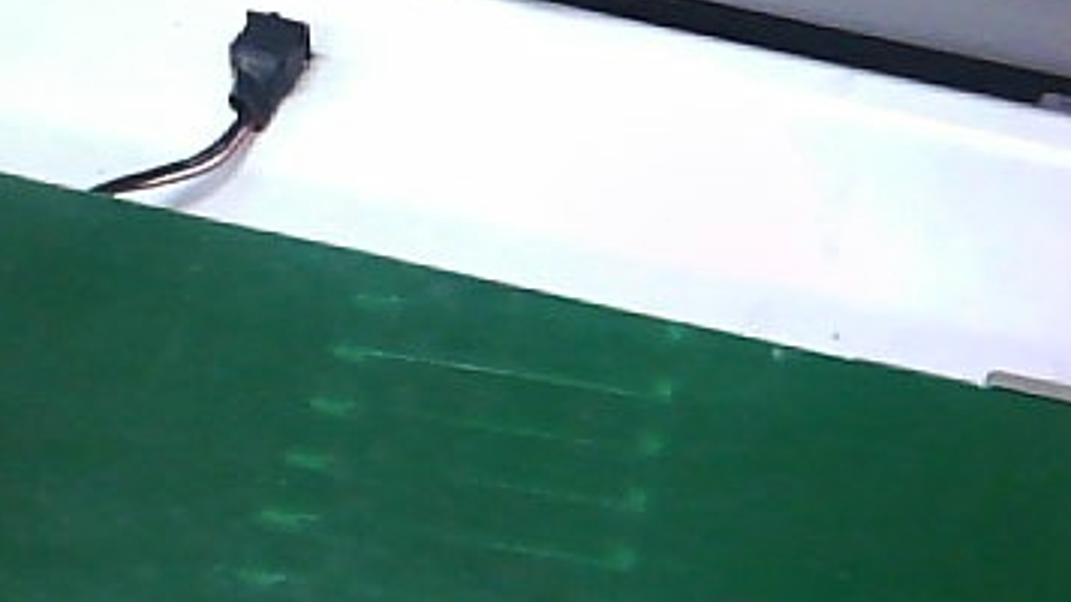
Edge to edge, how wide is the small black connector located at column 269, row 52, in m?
Approximately 0.023 m.
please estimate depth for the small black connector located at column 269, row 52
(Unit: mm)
Approximately 479 mm.
